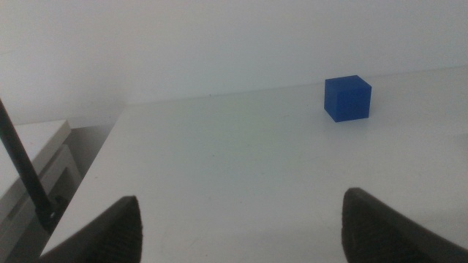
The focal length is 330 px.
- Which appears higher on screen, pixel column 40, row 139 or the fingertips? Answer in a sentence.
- In the picture, pixel column 40, row 139 appears higher than the fingertips.
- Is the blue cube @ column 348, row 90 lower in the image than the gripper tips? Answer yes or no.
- No.
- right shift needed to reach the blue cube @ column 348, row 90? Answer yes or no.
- yes
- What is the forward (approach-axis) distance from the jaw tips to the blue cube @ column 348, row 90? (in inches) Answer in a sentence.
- The forward distance from the fingertips along the tool axis to the blue cube @ column 348, row 90 is 14.5 inches.
